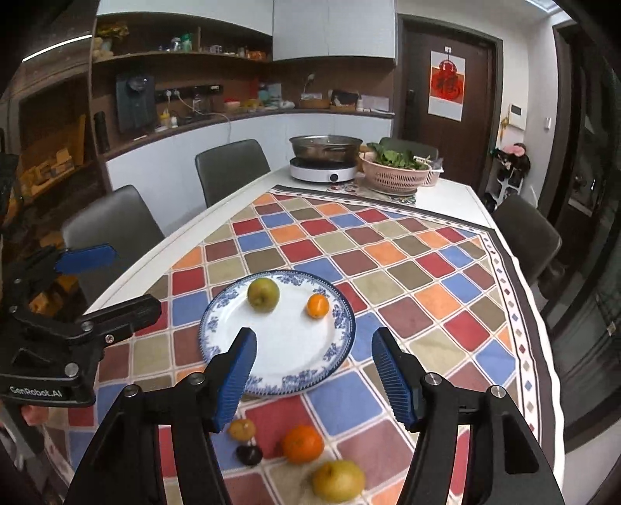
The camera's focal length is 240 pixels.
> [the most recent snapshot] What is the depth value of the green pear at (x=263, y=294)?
Roughly 32.7 cm
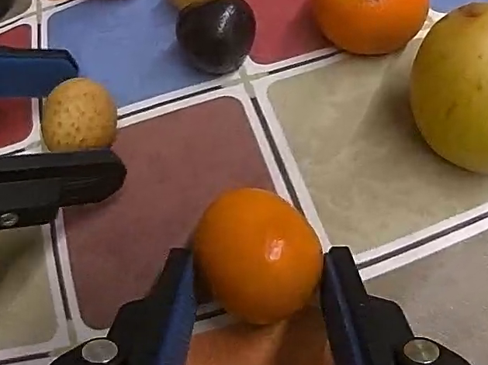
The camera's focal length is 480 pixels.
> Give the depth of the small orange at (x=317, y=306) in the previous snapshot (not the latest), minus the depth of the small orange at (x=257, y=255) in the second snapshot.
22.1 cm
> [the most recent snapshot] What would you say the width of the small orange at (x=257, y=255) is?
Roughly 3.0 cm
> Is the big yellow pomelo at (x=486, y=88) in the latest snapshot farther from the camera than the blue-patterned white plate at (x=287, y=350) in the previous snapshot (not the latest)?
No
